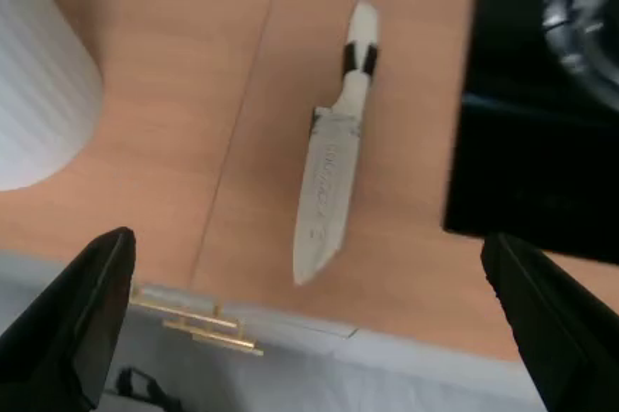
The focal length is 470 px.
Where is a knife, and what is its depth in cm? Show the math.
Pixel: (332, 156)
Opposite edges: (310, 139), (357, 148)
Apparent span = √((357 - 310)² + (148 - 139)²) = 48 px
Actual span ≈ 4.1 cm
Distance from the camera = focal length × actual span / apparent span = 470 × 4.1 / 48 = 40.1 cm
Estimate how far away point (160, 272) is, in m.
0.38
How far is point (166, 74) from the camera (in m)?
0.43
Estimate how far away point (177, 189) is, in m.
0.40
